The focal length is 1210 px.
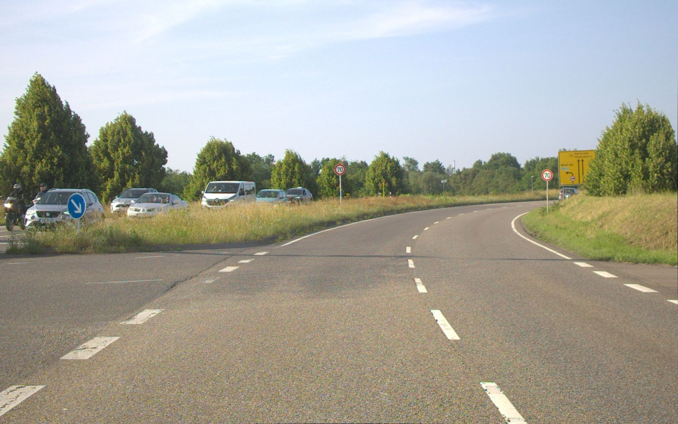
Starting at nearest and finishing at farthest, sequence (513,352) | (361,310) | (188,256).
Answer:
(513,352), (361,310), (188,256)

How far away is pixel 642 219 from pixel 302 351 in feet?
84.6

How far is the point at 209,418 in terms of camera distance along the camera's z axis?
8123 millimetres

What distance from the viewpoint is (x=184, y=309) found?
1531 centimetres

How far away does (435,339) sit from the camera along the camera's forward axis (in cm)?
1257

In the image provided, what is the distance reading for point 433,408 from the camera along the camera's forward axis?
28.1 feet

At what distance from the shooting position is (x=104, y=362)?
10697 millimetres

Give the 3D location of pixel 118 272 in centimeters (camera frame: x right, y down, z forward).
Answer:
(-397, 117, 2196)

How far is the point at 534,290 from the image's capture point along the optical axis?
62.3 feet

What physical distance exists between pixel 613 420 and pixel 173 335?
5.57m

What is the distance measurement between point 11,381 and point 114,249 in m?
18.3

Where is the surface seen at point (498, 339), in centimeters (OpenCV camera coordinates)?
(167, 135, 1250)

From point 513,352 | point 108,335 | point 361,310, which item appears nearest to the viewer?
point 513,352

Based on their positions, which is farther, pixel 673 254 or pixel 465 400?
pixel 673 254

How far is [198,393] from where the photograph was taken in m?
9.06

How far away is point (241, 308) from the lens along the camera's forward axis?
50.2ft

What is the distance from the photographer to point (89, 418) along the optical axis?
26.7 ft

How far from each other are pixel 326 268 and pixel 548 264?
518 cm

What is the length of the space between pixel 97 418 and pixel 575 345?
577 cm

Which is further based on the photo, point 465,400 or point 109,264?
point 109,264

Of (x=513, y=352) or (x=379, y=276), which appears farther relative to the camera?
(x=379, y=276)

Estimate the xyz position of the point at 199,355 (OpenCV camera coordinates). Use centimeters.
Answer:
(-127, 136, 1116)

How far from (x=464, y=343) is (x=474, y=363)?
55.0 inches
